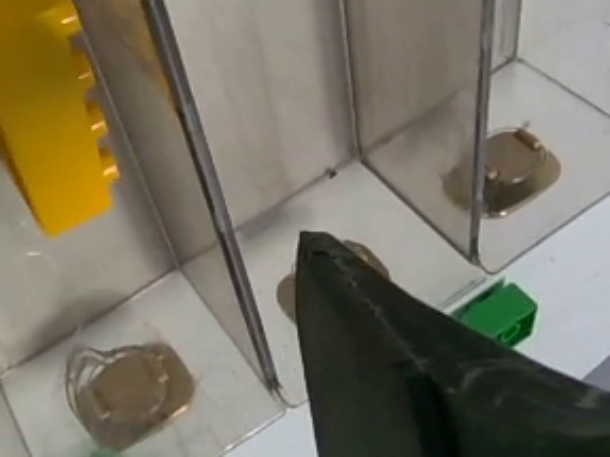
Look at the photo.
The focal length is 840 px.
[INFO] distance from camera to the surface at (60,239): 10.2 inches
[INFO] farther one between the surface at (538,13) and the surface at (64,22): the surface at (538,13)
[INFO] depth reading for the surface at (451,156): 10.4 inches
